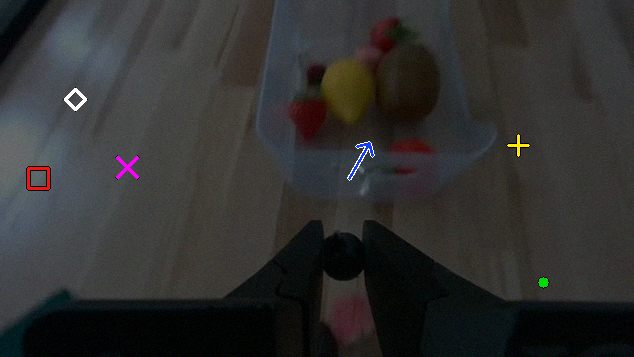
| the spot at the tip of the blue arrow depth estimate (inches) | 10.7 |
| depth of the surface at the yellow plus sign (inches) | 10.4 |
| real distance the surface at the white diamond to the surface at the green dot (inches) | 16.7 |
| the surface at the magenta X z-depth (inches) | 10.7 |
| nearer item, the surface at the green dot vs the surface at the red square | surface at the green dot |
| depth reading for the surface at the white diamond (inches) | 12.1 |
